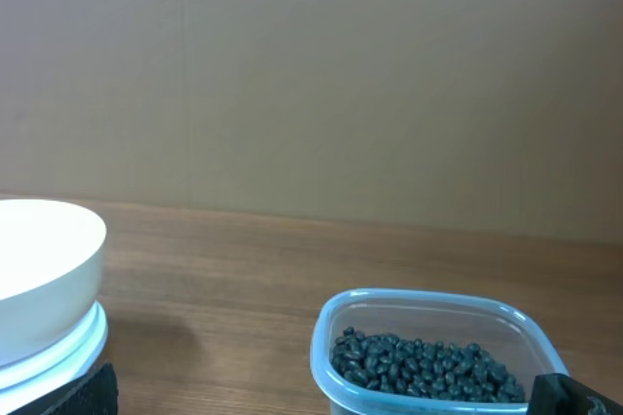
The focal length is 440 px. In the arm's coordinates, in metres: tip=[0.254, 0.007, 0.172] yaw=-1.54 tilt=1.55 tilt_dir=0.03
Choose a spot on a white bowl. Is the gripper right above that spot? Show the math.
White bowl: pixel (0, 255)
Where the gripper would land: below the picture
Gap right in the picture ≈ -0.271 m
Gap up in the picture ≈ 0.247 m
Picture right, in the arm's axes = (cos(yaw), sin(yaw)) = (cos(-1.54), sin(-1.54)) = (0.031, -1.000)
Picture up, in the arm's axes = (-sin(yaw), cos(yaw)) = (1.000, 0.031)
Move = gap right × picture right + gap up × picture up = -0.271 × (0.031, -1.000) + 0.247 × (1.000, 0.031) = (0.239, 0.279) m
New position = tip + move = (0.254, 0.007) + (0.239, 0.279) = (0.493, 0.286) m
Length of the move = √(0.239² + 0.279²) = 0.367 m
Lined up (within 0.02 m)? 0.367 ≥ 0.02, so no
